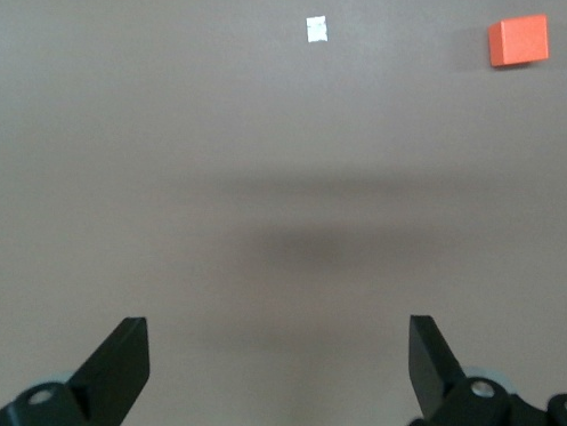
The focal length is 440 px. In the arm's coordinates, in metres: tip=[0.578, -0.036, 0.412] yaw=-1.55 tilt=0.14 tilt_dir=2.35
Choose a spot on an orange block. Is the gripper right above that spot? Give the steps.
Orange block: pixel (518, 40)
Spot straight below the gripper: (331, 147)
Gap right in the picture ~ 0.211 m
Gap up in the picture ~ 0.126 m
Picture right, in the arm's axes = (cos(yaw), sin(yaw)) = (cos(-1.55), sin(-1.55)) = (0.021, -1.000)
Picture up, in the arm's axes = (-sin(yaw), cos(yaw)) = (1.000, 0.021)
Move = gap right * picture right + gap up * picture up = 0.211 * (0.021, -1.000) + 0.126 * (1.000, 0.021) = (0.130, -0.208) m
Goal = tip + move = (0.578, -0.036) + (0.130, -0.208) = (0.708, -0.244) m
Distance to move = sqrt(0.130**2 + (-0.208)**2) = 0.245 m
Lined up (within 0.02 m)? 0.245 >= 0.02, so no
